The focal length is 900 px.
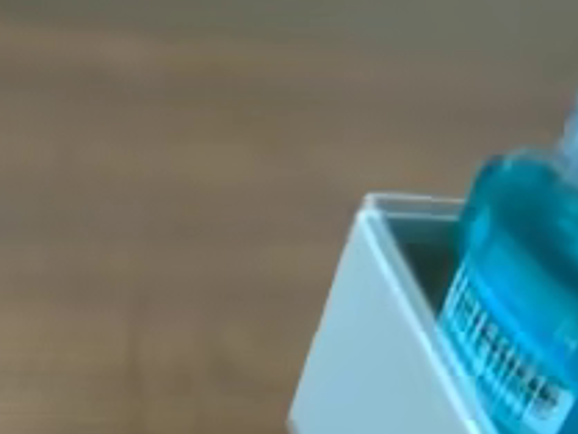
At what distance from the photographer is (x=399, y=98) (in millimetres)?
625

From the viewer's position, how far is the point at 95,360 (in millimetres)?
352

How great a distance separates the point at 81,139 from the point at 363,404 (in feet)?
0.847

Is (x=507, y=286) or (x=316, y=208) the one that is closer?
(x=507, y=286)

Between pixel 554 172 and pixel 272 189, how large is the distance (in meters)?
0.245

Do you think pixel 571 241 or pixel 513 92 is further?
pixel 513 92

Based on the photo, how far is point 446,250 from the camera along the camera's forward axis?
313 mm

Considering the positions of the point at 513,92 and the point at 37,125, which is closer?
the point at 37,125

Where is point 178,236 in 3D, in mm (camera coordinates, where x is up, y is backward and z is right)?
(-9, -433, -54)

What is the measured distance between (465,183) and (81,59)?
25.0 centimetres

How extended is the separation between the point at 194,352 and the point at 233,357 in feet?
0.053

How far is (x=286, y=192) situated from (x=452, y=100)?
0.202 meters

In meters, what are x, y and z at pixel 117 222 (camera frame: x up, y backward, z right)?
(-0.002, -0.429, -0.083)

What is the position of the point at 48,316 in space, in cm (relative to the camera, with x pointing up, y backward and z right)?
(-4.1, -36.5, -9.9)

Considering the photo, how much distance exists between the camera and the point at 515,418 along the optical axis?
27.3 cm

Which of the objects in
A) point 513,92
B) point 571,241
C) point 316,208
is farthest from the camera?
point 513,92

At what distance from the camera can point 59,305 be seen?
1.220 ft

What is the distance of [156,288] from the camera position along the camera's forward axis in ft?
1.299

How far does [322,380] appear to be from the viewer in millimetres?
321

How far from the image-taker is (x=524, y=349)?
0.265 metres

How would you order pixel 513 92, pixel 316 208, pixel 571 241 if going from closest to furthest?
pixel 571 241
pixel 316 208
pixel 513 92

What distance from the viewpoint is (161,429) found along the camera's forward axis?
333 mm

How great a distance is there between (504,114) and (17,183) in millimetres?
351
